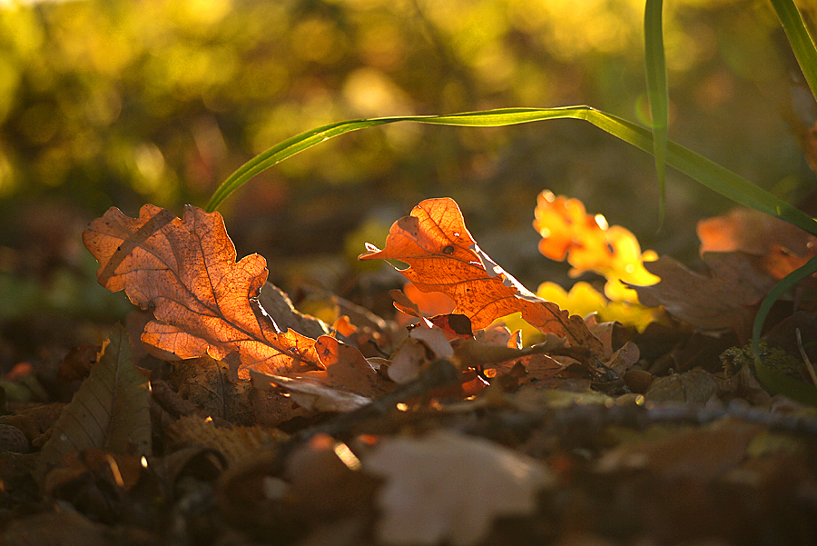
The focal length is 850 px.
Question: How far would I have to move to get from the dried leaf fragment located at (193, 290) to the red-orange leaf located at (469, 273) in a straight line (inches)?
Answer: About 3.5 in.

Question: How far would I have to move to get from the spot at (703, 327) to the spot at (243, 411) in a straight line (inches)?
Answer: About 6.2 in.

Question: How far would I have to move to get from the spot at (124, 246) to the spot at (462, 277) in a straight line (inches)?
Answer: About 4.2 in.

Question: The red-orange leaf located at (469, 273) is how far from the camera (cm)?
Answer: About 27.4 cm.

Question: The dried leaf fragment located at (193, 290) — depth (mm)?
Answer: About 273 mm.

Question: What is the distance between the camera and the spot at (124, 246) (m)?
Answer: About 0.265 m.

